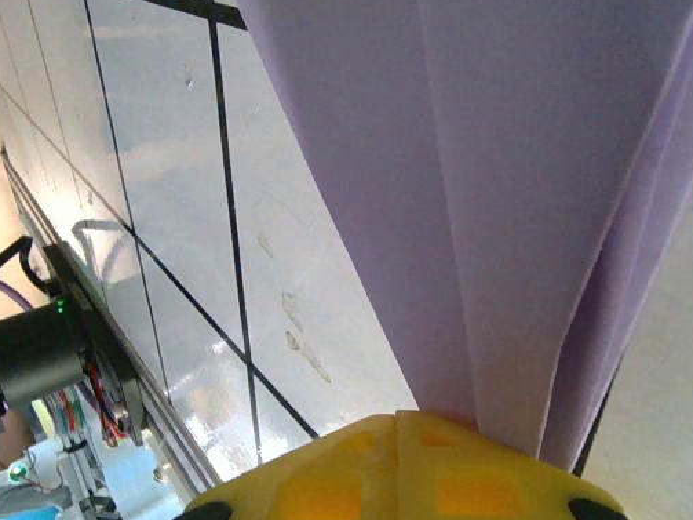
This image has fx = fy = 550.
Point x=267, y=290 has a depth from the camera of 5.5 inches.
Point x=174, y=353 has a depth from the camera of 9.8 inches.
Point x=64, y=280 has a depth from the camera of 17.1 inches.
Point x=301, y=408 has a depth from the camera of 5.9 inches.
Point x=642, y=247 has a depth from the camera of 2.2 inches.
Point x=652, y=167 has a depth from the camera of 2.0 inches.
